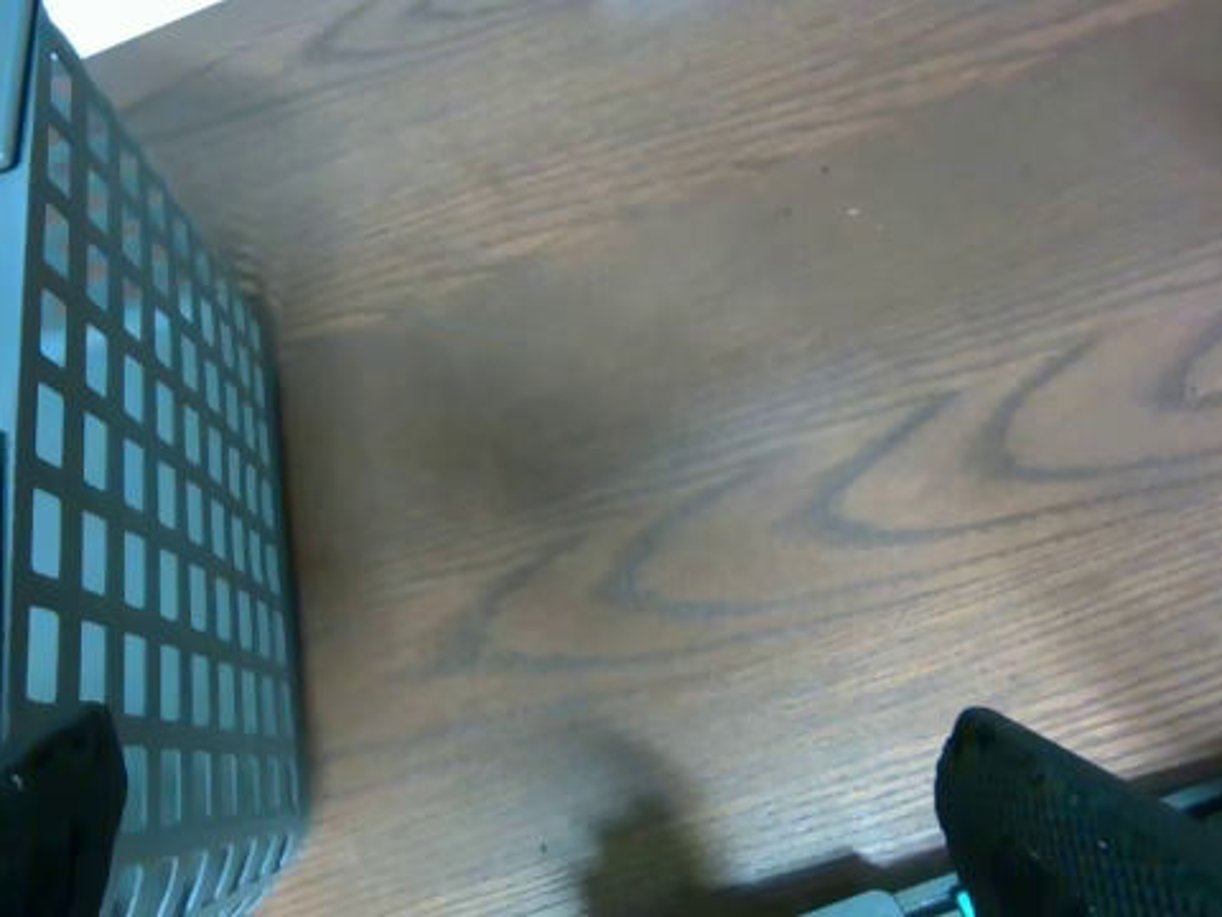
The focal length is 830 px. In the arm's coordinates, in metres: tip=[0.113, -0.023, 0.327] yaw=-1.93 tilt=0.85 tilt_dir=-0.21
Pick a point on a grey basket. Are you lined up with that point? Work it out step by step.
Grey basket: at (77, 370)
Going straight down, the gripper lands at: (647, 781)
Offset right in the picture ≈ -0.174 m
Offset up in the picture ≈ 0.124 m
Picture right, in the arm's axes = (cos(yaw), sin(yaw)) = (cos(-1.93), sin(-1.93)) = (-0.352, -0.936)
Picture up, in the arm's axes = (-sin(yaw), cos(yaw)) = (0.936, -0.352)
Move = offset right * picture right + offset up * picture up = -0.174 * (-0.352, -0.936) + 0.124 * (0.936, -0.352) = (0.177, 0.119) m
Target = tip + move = (0.113, -0.023) + (0.177, 0.119) = (0.290, 0.096) m
Distance to move = sqrt(0.177^2 + 0.119^2) = 0.213 m
Lined up (within 0.02 m)? 0.213 >= 0.02, so no
